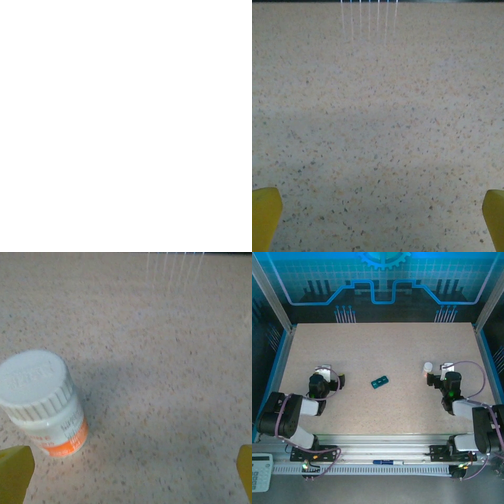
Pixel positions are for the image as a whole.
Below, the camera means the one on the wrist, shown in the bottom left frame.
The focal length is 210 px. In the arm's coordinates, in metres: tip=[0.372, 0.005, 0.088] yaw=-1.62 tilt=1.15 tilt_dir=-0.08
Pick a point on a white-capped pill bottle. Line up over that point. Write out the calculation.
White-capped pill bottle: at (41, 401)
Spot straight below the gripper: (128, 492)
Offset right in the picture ≈ -0.047 m
Offset up in the picture ≈ 0.026 m
Picture right, in the arm's axes = (cos(yaw), sin(yaw)) = (cos(-1.62), sin(-1.62)) = (-0.049, -0.999)
Picture up, in the arm's axes = (-sin(yaw), cos(yaw)) = (0.999, -0.049)
Move = offset right × picture right + offset up × picture up = -0.047 × (-0.049, -0.999) + 0.026 × (0.999, -0.049) = (0.028, 0.046) m
Target = tip + move = (0.372, 0.005) + (0.028, 0.046) = (0.400, 0.051) m
Length of the move = √(0.028² + 0.046²) = 0.054 m
Lined up to begin with (within 0.02 m)? 0.054 ≥ 0.02, so no
